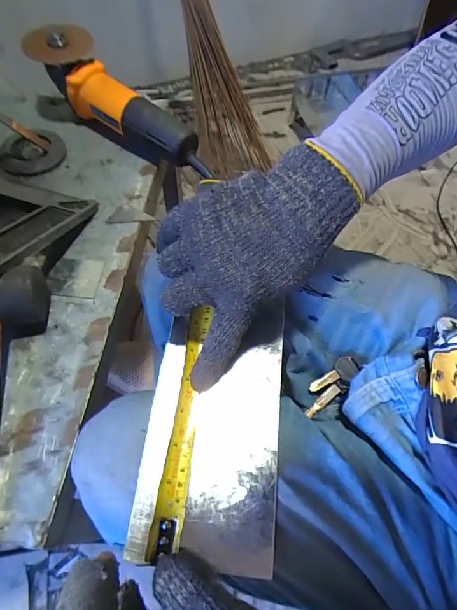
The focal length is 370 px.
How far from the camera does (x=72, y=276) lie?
0.442 m

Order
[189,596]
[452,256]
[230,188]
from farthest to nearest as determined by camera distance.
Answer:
[452,256] > [230,188] > [189,596]

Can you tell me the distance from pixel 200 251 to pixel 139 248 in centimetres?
28.2

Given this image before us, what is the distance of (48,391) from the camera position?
0.371 meters

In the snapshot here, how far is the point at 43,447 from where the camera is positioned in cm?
34.6

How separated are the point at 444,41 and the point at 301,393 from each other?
320mm

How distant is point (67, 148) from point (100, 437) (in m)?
0.444

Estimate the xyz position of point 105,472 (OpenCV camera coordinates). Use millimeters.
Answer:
(-92, 124, 275)

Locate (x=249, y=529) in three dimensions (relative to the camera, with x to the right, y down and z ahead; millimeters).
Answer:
(15, 160, 264)

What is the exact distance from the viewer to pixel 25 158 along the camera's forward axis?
0.522m

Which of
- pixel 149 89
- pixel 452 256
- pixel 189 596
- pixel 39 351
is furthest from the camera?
pixel 149 89

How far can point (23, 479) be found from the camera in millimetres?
333

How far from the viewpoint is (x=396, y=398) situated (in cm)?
33.5

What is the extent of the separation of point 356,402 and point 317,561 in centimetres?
13.0

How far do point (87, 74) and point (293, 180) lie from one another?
43.7 centimetres

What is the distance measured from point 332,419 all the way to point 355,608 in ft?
0.478

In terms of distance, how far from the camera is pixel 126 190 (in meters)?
0.512

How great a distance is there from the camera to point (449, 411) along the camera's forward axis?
29.7 cm

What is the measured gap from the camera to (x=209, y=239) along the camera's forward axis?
26.6 cm

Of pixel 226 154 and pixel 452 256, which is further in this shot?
pixel 226 154

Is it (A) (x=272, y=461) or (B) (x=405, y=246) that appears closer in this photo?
(A) (x=272, y=461)

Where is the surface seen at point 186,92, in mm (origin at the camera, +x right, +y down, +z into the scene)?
(-171, -858, 1488)

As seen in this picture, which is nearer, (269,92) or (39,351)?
(39,351)
